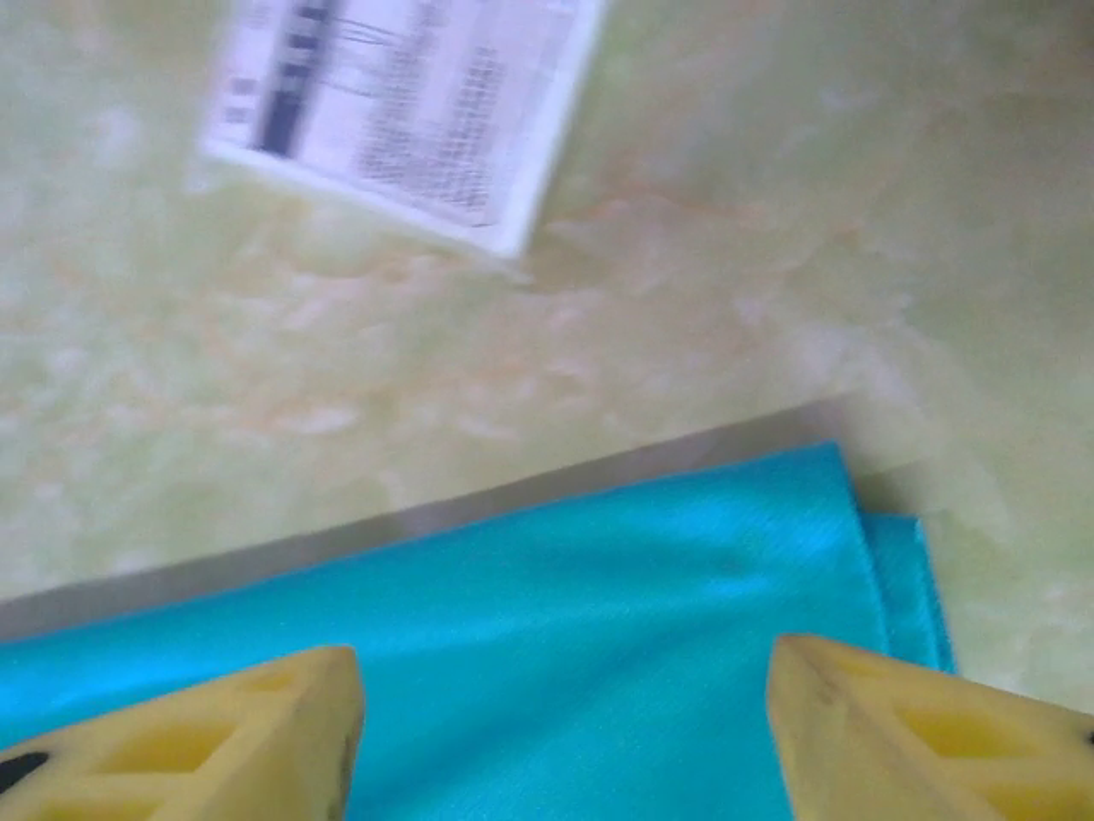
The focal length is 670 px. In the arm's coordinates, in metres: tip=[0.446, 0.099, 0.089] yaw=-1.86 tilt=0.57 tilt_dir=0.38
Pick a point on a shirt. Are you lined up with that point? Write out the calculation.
Shirt: at (515, 635)
Where the gripper would land: (670, 565)
Gap right in the picture ≈ -0.040 m
Gap up in the picture ≈ -0.020 m
Picture right, in the arm's axes = (cos(yaw), sin(yaw)) = (cos(-1.86), sin(-1.86)) = (-0.285, -0.958)
Picture up, in the arm's axes = (-sin(yaw), cos(yaw)) = (0.958, -0.285)
Move = gap right * picture right + gap up * picture up = -0.040 * (-0.285, -0.958) + (-0.020) * (0.958, -0.285) = (-0.008, 0.044) m
New position = tip + move = (0.446, 0.099) + (-0.008, 0.044) = (0.438, 0.143) m
Distance to move = sqrt((-0.008)^2 + 0.044^2) = 0.045 m
Lined up (within 0.02 m)? 0.045 >= 0.02, so no
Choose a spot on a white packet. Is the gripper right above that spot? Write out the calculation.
White packet: at (411, 105)
Where the gripper would land: (670, 565)
Gap right in the picture ≈ -0.056 m
Gap up in the picture ≈ 0.112 m
Picture right, in the arm's axes = (cos(yaw), sin(yaw)) = (cos(-1.86), sin(-1.86)) = (-0.285, -0.958)
Picture up, in the arm's axes = (-sin(yaw), cos(yaw)) = (0.958, -0.285)
Move = gap right * picture right + gap up * picture up = -0.056 * (-0.285, -0.958) + 0.112 * (0.958, -0.285) = (0.123, 0.022) m
New position = tip + move = (0.446, 0.099) + (0.123, 0.022) = (0.569, 0.121) m
Distance to move = sqrt(0.123^2 + 0.022^2) = 0.125 m
Lined up (within 0.02 m)? 0.125 >= 0.02, so no
